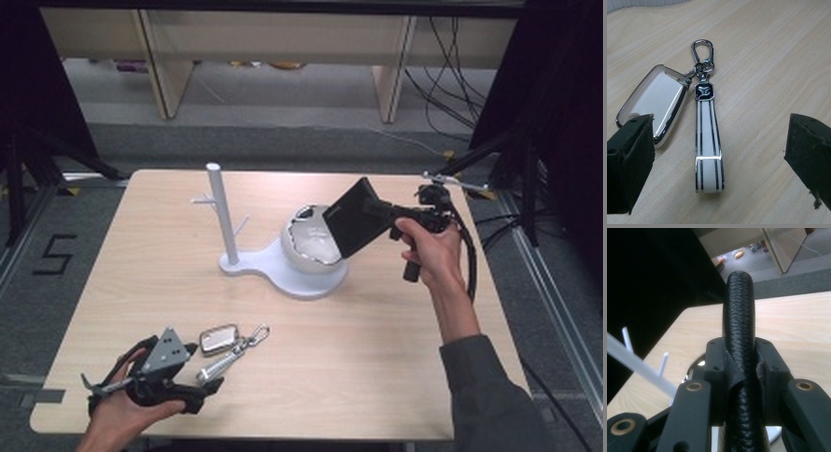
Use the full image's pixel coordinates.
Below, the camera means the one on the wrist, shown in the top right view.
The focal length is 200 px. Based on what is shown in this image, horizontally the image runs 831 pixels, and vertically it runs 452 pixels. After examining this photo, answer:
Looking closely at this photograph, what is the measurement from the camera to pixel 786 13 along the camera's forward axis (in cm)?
24.5

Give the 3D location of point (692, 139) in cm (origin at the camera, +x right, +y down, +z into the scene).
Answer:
(-2.1, 2.1, 15.7)

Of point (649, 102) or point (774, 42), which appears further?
point (774, 42)

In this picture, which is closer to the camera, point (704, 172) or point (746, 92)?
point (704, 172)

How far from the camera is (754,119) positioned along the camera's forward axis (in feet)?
0.557

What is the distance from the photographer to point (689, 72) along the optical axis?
0.612 feet

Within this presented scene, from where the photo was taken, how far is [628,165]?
69mm

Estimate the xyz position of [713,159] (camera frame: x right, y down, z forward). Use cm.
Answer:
(-0.4, 3.1, 12.9)

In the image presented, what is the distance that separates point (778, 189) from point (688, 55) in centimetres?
14.4

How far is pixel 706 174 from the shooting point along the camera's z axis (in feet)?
0.412

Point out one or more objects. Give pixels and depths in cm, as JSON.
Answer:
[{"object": "white-and-chrome key strap", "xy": [710, 140], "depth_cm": 13.8}]

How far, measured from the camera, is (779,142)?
0.161 meters

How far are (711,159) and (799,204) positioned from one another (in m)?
0.068

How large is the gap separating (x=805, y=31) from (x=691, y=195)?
0.681ft

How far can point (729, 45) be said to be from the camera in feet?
0.697

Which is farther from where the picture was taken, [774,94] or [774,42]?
[774,42]

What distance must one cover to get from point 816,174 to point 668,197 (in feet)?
0.317

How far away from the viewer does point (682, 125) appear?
0.534 feet
